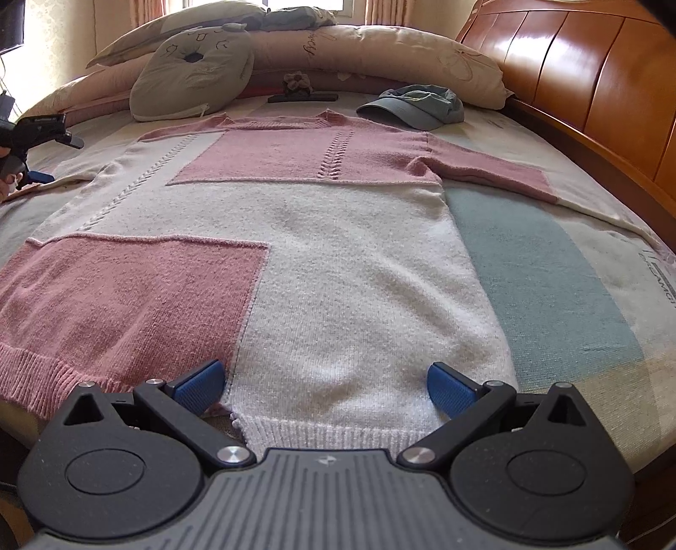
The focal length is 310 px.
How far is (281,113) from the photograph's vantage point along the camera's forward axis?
53.4cm

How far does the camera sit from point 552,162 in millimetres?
460

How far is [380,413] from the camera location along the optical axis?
13.3 centimetres

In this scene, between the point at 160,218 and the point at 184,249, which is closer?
the point at 184,249

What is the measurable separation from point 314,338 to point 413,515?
0.411ft

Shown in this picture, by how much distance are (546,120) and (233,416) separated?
0.956 m

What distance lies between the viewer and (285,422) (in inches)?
5.11

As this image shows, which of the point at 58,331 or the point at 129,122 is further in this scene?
the point at 129,122

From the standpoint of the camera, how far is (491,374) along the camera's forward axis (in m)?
0.137

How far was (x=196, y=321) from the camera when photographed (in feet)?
0.547

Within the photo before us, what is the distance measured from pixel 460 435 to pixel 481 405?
0.64 inches

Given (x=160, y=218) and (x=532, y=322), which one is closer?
(x=532, y=322)

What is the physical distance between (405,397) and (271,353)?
0.069 metres

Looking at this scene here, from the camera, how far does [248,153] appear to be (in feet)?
1.155

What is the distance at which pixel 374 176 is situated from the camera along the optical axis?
301 mm

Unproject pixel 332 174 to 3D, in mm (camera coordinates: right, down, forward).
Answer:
(5, -116, 302)

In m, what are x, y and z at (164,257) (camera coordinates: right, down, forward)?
(-0.117, -0.024, 0.204)
